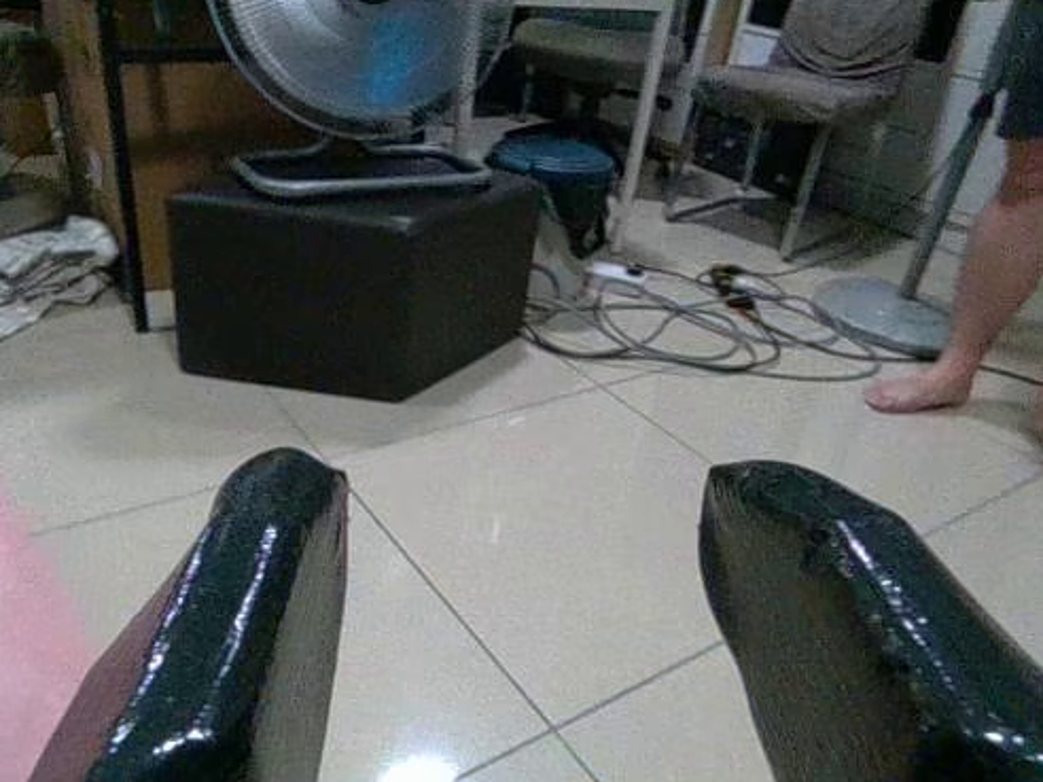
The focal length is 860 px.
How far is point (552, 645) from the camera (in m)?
0.925
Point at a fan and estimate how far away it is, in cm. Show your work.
Position in the image: (357, 15)
Edge pixels: (232, 58), (497, 58)
Size in the image = 497 - 232 = 265 px
Physical size ≈ 37.6 cm
Distance = focal length · physical size / size in the image = 860 · 37.6 / 265 = 122.0 cm
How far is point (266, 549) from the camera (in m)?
0.073
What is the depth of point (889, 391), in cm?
142.7
